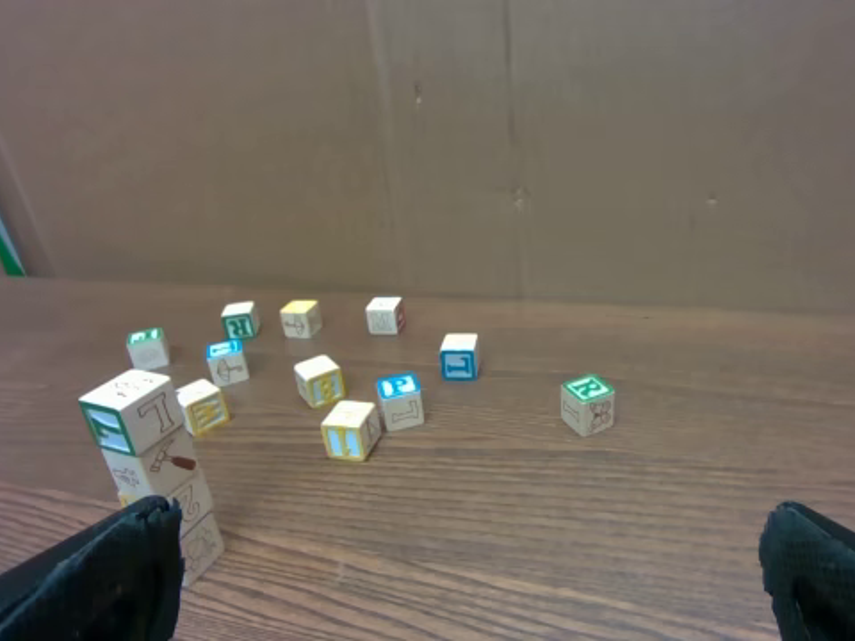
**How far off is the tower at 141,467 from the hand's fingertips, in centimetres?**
The tower at 141,467 is 25.9 cm away.

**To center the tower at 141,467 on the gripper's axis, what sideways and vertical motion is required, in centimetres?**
You'd move 17.3 cm to the left and 11.5 cm down.

